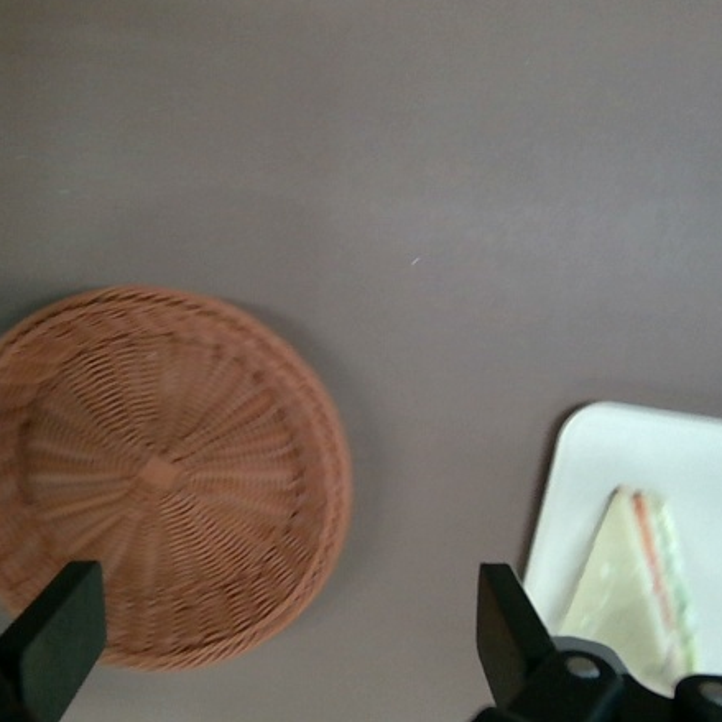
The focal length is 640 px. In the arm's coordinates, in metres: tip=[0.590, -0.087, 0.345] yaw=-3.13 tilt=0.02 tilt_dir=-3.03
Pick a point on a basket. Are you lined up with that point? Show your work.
Basket: at (148, 474)
Spot straight below the gripper: (313, 374)
Error right in the image ≈ -0.131 m
Error up in the image ≈ -0.085 m
Image right, in the arm's axes = (cos(yaw), sin(yaw)) = (cos(-3.13), sin(-3.13)) = (-1.000, -0.012)
Image up, in the arm's axes = (-sin(yaw), cos(yaw)) = (0.012, -1.000)
Move = error right × image right + error up × image up = -0.131 × (-1.000, -0.012) + (-0.085) × (0.012, -1.000) = (0.130, 0.087) m
New position = tip + move = (0.590, -0.087) + (0.130, 0.087) = (0.720, 0.000) m
Distance to move = √(0.130² + 0.087²) = 0.156 m
Lined up (within 0.02 m)? 0.156 ≥ 0.02, so no
